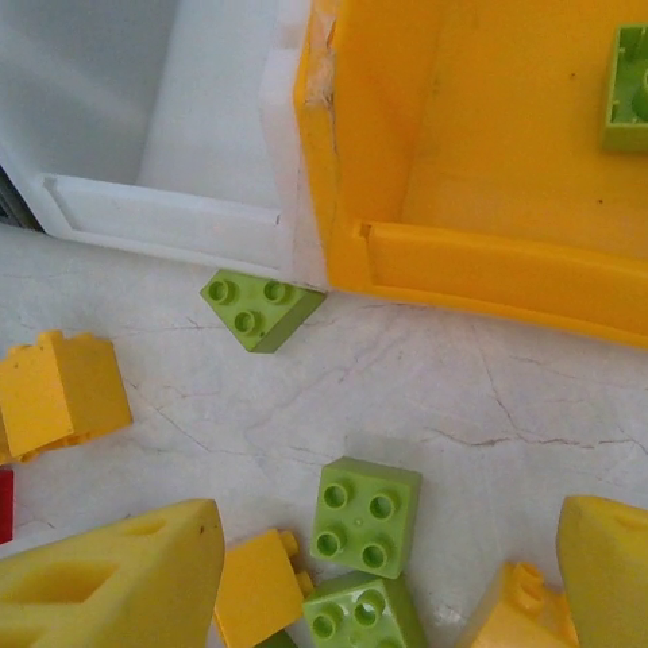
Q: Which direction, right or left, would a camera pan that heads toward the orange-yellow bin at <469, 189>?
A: Right.
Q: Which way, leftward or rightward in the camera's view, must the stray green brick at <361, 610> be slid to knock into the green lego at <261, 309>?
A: Leftward.
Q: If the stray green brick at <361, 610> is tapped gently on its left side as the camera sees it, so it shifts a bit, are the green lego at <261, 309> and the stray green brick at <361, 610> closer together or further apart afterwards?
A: Further apart.
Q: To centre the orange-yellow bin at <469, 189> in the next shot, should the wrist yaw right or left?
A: Right.
